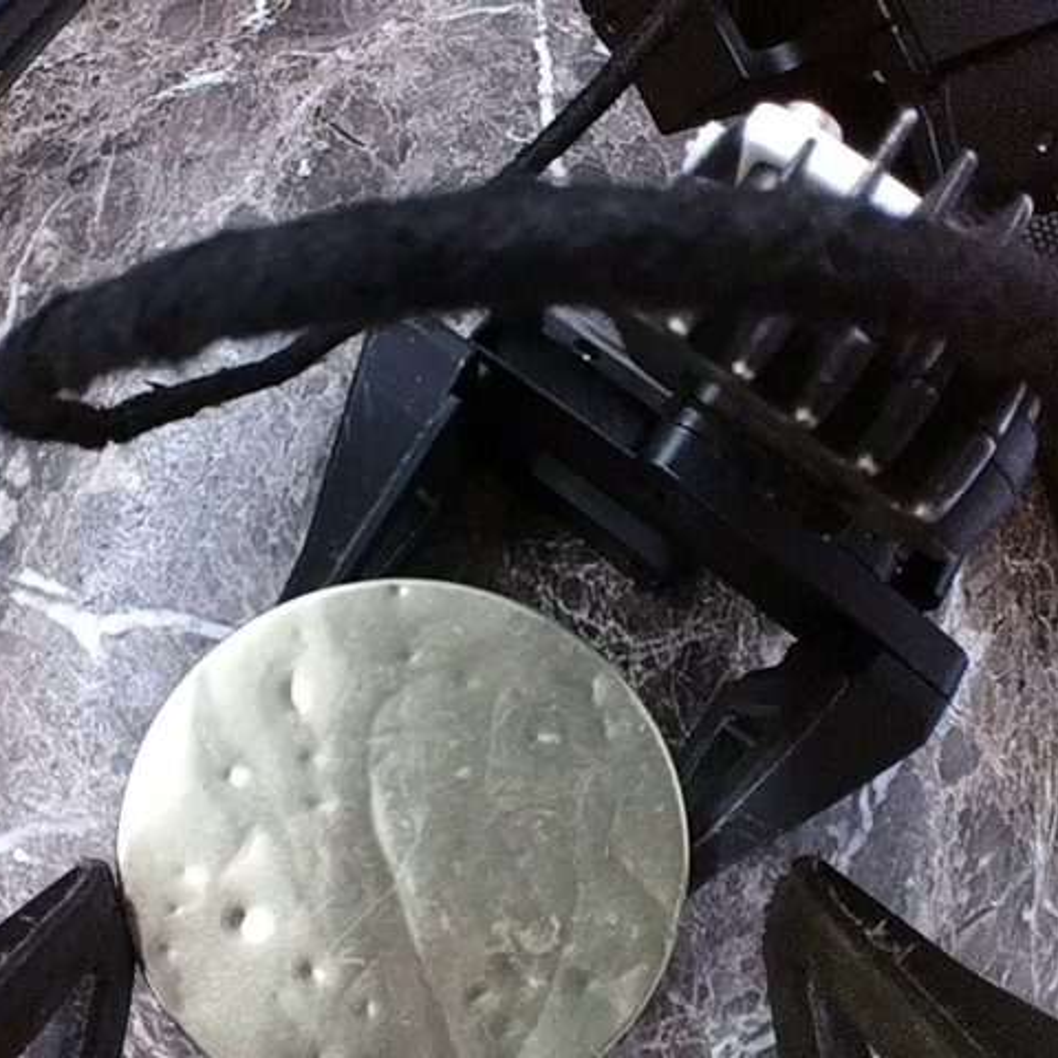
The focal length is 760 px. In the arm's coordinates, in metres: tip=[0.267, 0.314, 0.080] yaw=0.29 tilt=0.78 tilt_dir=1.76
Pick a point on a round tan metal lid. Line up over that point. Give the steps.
Round tan metal lid: pixel (406, 836)
Going straight down, the gripper lands at: (448, 912)
Gap right in the picture ≈ -0.005 m
Gap up in the picture ≈ 0.011 m
Picture right, in the arm's axes = (cos(yaw), sin(yaw)) = (cos(0.29), sin(0.29)) = (0.958, 0.286)
Picture up, in the arm's axes = (-sin(yaw), cos(yaw)) = (-0.286, 0.958)
Move = gap right × picture right + gap up × picture up = -0.005 × (0.958, 0.286) + 0.011 × (-0.286, 0.958) = (-0.008, 0.009) m
Target = tip + move = (0.267, 0.314) + (-0.008, 0.009) = (0.259, 0.323) m
Distance to move = √((-0.008)² + 0.009²) = 0.012 m
Already lined up (within 0.02 m)? 0.012 < 0.02, so yes
